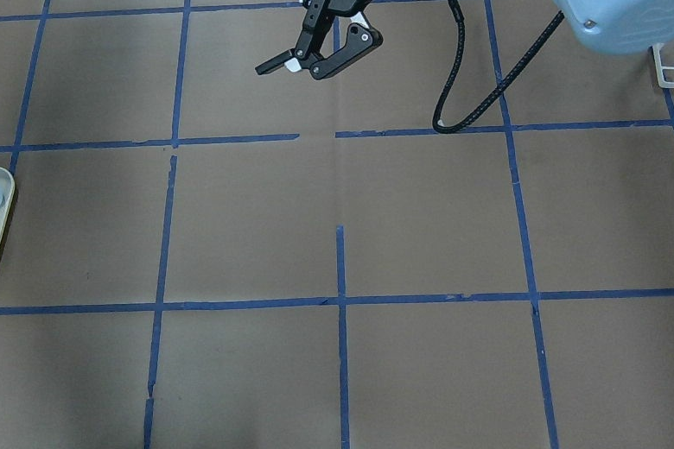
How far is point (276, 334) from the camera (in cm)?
77.1
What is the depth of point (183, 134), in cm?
90.1
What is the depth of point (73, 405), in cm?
75.0
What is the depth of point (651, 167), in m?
0.835
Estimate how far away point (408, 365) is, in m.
0.748
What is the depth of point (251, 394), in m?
0.743
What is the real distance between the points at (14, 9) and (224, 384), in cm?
70.9
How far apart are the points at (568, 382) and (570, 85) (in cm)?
41.9
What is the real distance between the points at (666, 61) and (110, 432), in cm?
92.2
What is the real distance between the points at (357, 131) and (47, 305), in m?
0.485
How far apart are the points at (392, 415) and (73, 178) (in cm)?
54.6
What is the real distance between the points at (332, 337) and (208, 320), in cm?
16.2
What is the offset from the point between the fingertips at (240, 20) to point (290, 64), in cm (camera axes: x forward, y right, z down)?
-1.9, 4.3, 4.0
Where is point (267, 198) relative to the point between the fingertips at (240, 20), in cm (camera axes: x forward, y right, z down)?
34.1, -1.0, 18.0
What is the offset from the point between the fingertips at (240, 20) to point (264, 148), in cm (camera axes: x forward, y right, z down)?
37.1, -1.7, 11.0
